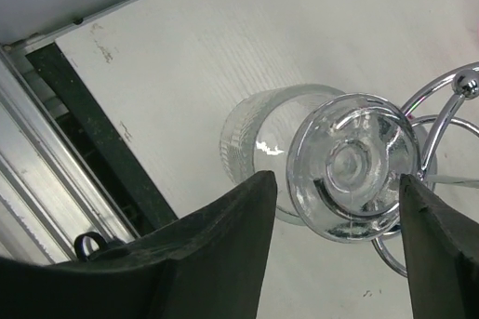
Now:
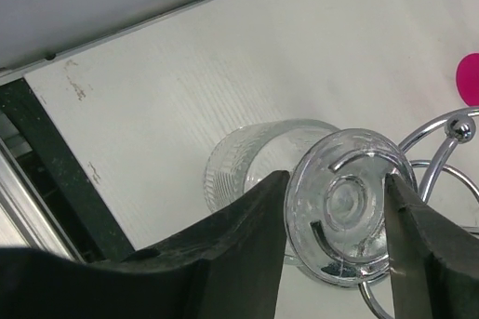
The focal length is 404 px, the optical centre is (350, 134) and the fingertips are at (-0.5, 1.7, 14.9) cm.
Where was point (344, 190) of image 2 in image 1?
[346, 154]
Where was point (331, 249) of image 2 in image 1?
[337, 206]
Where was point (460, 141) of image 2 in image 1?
[468, 98]
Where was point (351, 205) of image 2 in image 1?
[354, 167]
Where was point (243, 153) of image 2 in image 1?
[250, 121]
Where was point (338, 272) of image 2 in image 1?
[347, 231]
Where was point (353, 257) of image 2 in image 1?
[362, 212]
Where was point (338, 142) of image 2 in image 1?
[337, 108]
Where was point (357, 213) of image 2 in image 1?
[362, 174]
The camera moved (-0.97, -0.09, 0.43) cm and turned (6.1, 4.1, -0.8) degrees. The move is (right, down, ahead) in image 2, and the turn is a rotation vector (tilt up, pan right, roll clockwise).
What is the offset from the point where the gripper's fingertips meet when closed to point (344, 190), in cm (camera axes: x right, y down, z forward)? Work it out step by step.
Same point in image 1: (346, 154)
Lens distortion: small
Without the rotation = (346, 154) rotated by (-6.1, -4.1, 0.8) degrees = (316, 197)
Parallax in x = 316 − 344 = -28 px
Pixels from centre = 316 − 350 = -34 px
Depth = (focal length × move right − pixels from centre × move ahead) / parallax = (404 × (-0.97) − (-34) × 0.43) / (-28) = (-391.88 − (-14.62)) / (-28) = -377.26 / (-28) = 13.5 cm
Right of the camera = (x − centre x) × depth / focal length = (344 − 350) × 13.5 / 404 = -0.2 cm
Down from the camera = (y − centre y) × depth / focal length = (190 − 134) × 13.5 / 404 = 1.9 cm
From the fingertips = (right, down, depth) − fingertips = (-0.2, 1.9, 13.5) − (-0.5, 1.7, 14.9) = (0.3, 0.2, -1.4) cm
Between the fingers? yes
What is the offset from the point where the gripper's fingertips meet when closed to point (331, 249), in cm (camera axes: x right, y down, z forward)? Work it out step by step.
Same point in image 1: (337, 206)
Lens distortion: small
Without the rotation = (337, 206) rotated by (-6.1, -4.1, 0.8) degrees = (306, 252)
Parallax in x = 306 − 331 = -25 px
Pixels from centre = 306 − 350 = -44 px
Depth = (focal length × move right − pixels from centre × move ahead) / parallax = (404 × (-0.97) − (-44) × 0.43) / (-25) = (-391.88 − (-18.92)) / (-25) = -372.96 / (-25) = 14.9 cm
Right of the camera = (x − centre x) × depth / focal length = (331 − 350) × 14.9 / 404 = -0.7 cm
Down from the camera = (y − centre y) × depth / focal length = (249 − 134) × 14.9 / 404 = 4.2 cm
From the fingertips = (right, down, depth) − fingertips = (-0.7, 4.2, 14.9) − (-0.5, 1.7, 14.9) = (-0.2, 2.5, 0.0) cm
Between the fingers? maybe
